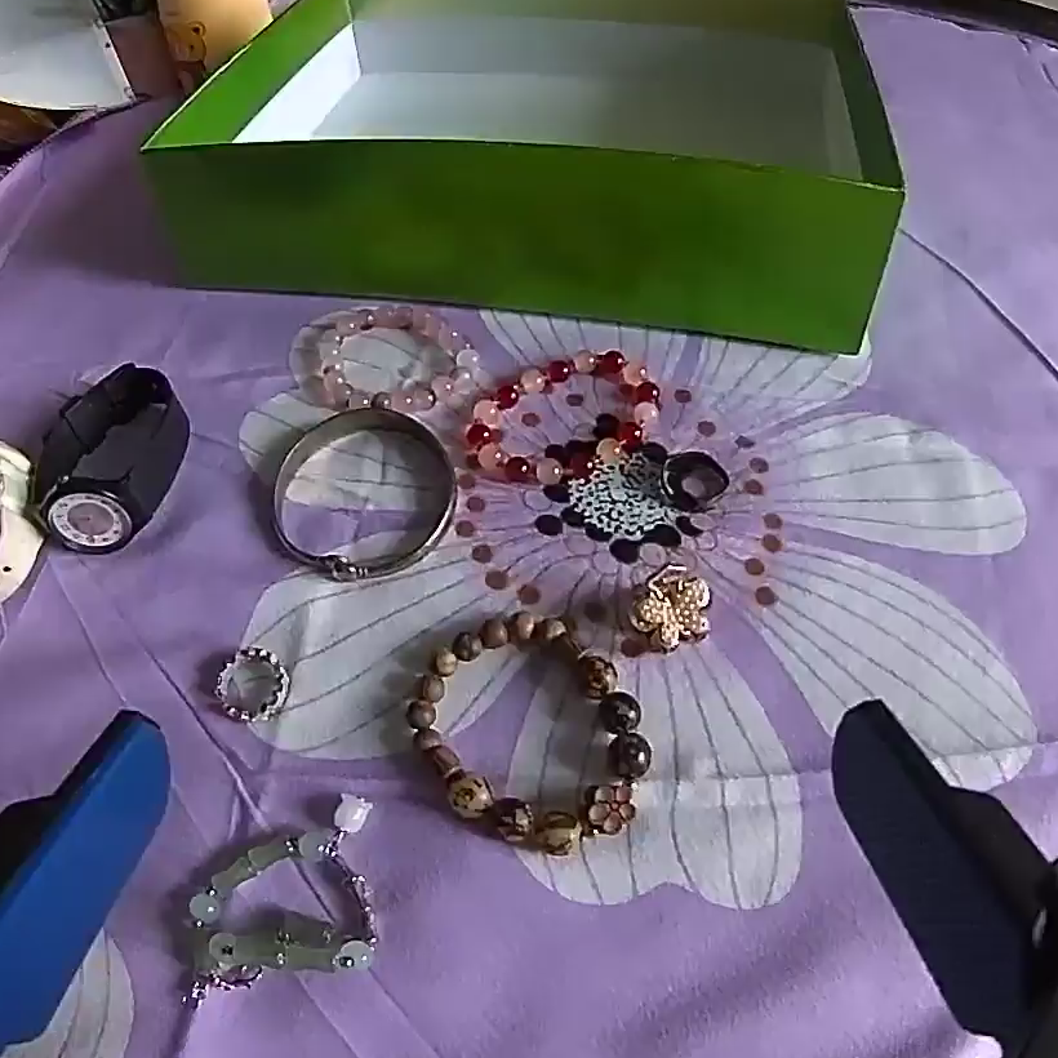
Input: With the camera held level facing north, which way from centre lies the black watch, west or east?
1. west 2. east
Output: 1
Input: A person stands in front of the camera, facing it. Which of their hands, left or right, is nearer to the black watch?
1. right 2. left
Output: 1
